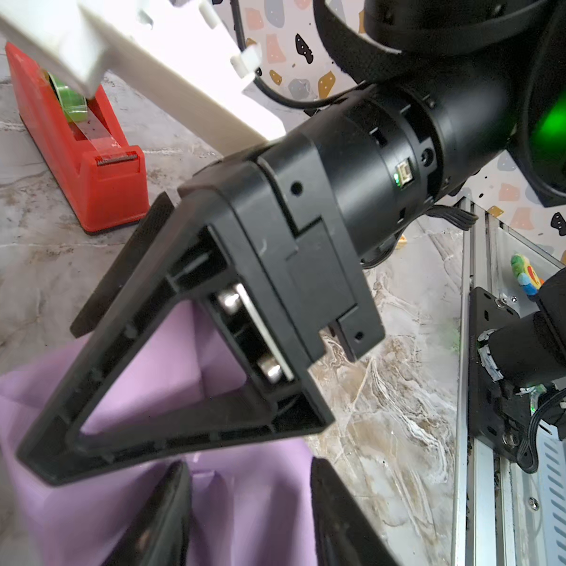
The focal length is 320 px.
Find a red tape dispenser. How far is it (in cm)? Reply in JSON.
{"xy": [96, 164], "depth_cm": 23.1}
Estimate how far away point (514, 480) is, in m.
0.303
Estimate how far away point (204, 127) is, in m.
0.101
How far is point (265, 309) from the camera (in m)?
0.074
